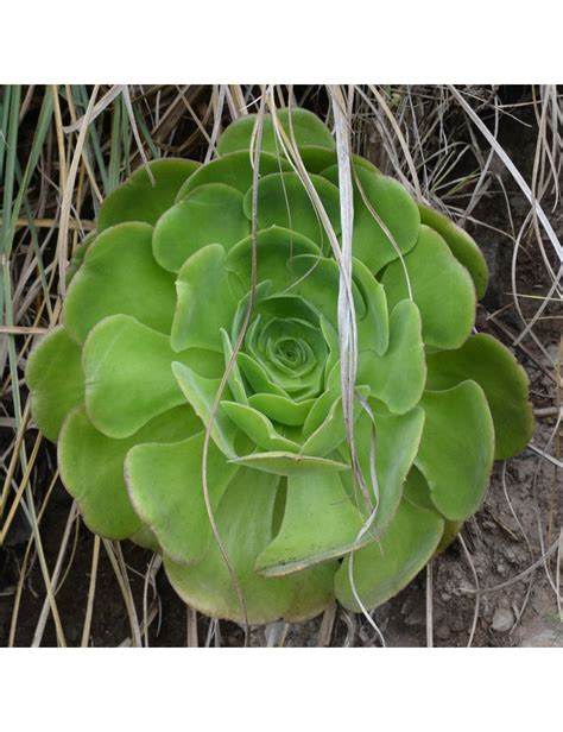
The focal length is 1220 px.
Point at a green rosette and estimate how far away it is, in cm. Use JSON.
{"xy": [276, 379], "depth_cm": 75.8}
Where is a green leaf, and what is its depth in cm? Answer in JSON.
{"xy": [242, 555], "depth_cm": 75.4}
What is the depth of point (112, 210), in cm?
76.1
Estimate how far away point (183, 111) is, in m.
0.865
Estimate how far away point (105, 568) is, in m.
0.878
